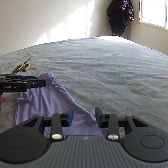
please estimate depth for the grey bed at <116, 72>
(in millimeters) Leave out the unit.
369
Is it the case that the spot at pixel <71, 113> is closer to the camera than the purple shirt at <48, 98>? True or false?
True.
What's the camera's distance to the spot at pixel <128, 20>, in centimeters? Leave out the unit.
167.4
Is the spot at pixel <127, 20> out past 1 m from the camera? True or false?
True.
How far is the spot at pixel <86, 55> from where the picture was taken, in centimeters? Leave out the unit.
53.3
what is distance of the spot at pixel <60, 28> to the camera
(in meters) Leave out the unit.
1.410
